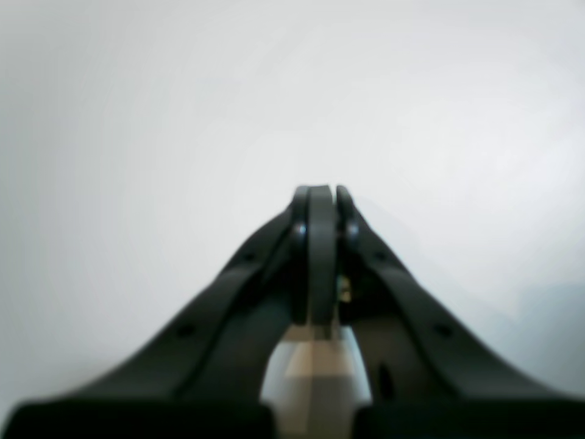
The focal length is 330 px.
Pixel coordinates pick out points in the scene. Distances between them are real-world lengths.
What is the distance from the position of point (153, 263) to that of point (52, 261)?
60mm

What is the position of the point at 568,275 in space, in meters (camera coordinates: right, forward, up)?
(0.088, 0.098, -0.018)

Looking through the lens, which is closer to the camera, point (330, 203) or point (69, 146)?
point (330, 203)

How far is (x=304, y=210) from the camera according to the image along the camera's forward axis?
10.5 cm

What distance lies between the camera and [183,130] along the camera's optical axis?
151mm

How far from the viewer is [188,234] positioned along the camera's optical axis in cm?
14.4

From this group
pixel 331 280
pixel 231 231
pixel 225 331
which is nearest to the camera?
pixel 225 331

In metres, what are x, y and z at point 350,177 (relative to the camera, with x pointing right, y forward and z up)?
(0.022, 0.125, 0.016)

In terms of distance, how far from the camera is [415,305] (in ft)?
0.22

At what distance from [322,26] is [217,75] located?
1.96 inches

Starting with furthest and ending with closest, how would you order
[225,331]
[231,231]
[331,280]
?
[231,231]
[331,280]
[225,331]

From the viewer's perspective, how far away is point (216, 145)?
0.14 meters

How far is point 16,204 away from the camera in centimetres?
18.2

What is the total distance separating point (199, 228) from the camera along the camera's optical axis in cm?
14.2

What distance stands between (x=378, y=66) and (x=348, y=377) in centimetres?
11.6

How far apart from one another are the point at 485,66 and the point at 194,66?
0.12 metres

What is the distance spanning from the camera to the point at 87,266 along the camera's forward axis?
6.35 inches

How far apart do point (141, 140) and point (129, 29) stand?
5.8 centimetres

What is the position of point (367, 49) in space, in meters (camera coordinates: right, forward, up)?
(0.029, 0.126, 0.065)

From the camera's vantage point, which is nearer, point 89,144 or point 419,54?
point 419,54

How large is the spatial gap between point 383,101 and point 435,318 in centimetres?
8.6

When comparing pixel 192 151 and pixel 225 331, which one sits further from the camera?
pixel 192 151

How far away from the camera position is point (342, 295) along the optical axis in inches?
3.93
